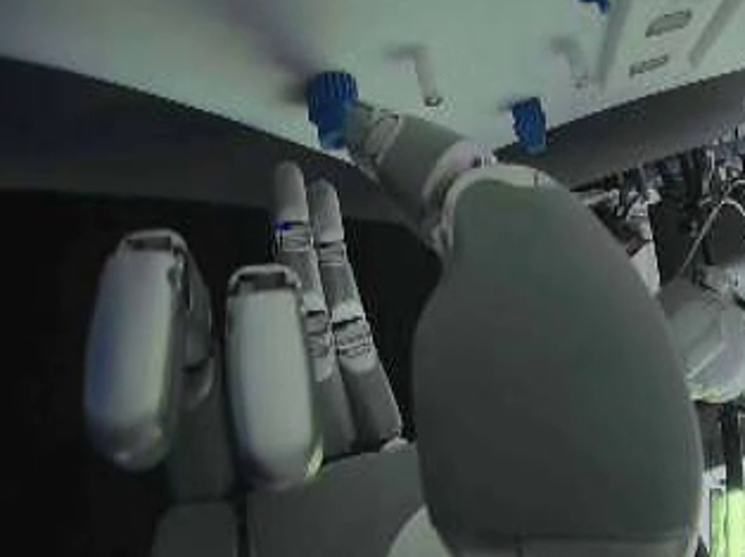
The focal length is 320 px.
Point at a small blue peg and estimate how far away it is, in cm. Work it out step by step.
Location: (333, 100)
Endpoints: (330, 72), (330, 148)
Size in pixels = 148 − 72 = 76 px
Real size ≈ 2.7 cm
Depth = focal length × real size / size in pixels = 320 × 2.7 / 76 = 11.4 cm
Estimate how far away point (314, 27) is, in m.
0.10
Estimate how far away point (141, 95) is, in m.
0.09
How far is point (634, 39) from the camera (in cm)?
12.2
